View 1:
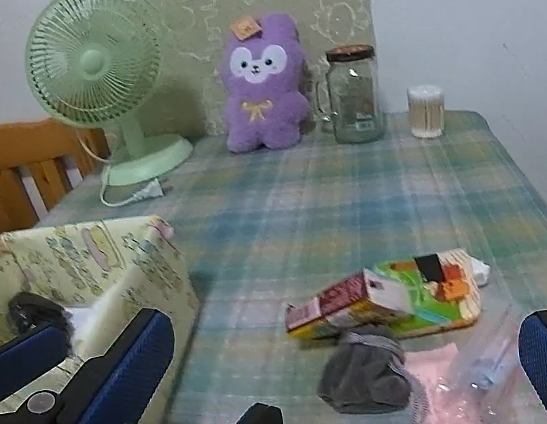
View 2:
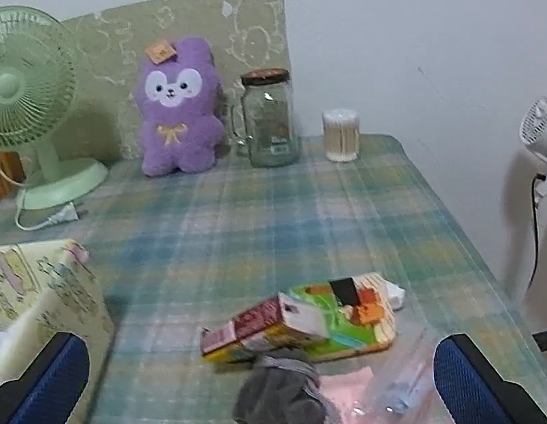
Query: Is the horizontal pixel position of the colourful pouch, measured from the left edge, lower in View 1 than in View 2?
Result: No
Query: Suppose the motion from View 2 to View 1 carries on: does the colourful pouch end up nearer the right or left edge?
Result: Right
